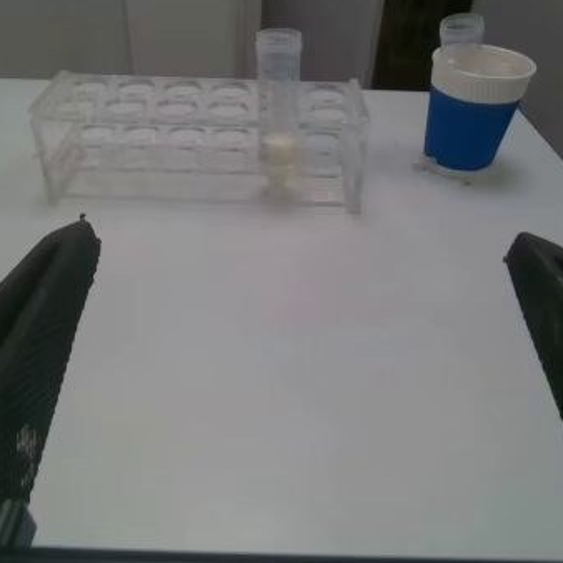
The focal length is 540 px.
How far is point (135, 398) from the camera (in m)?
0.279
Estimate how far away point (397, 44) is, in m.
2.683
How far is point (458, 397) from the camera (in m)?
0.283
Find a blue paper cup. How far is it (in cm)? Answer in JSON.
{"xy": [482, 72], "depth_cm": 43.0}
